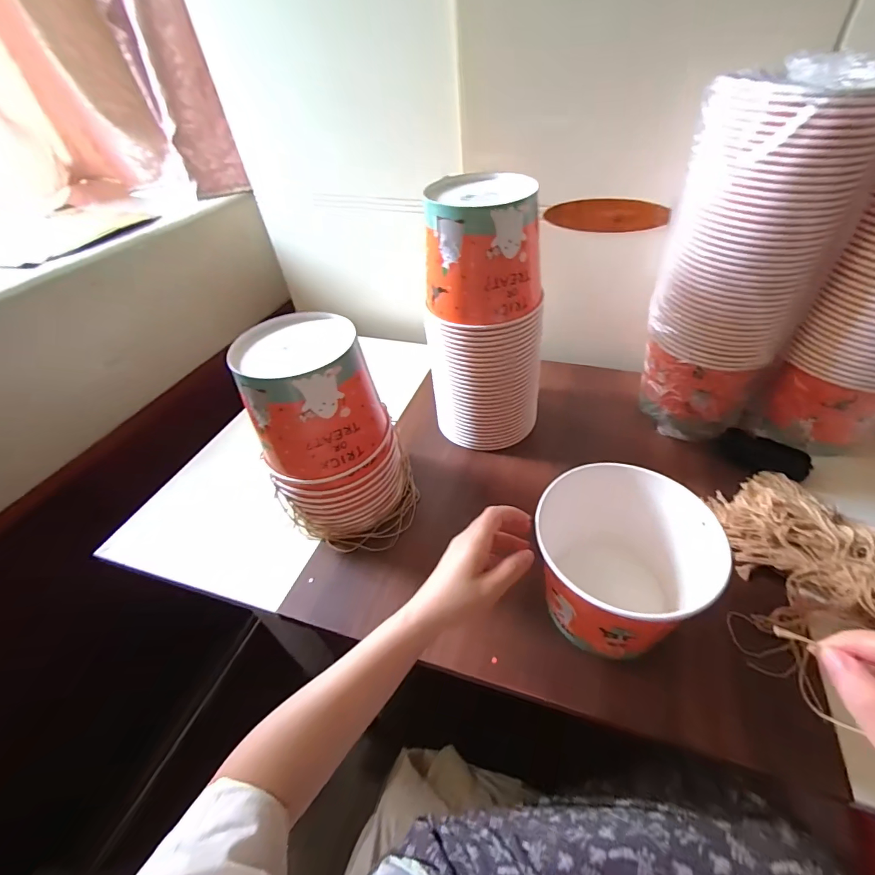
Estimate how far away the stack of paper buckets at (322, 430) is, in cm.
52.4
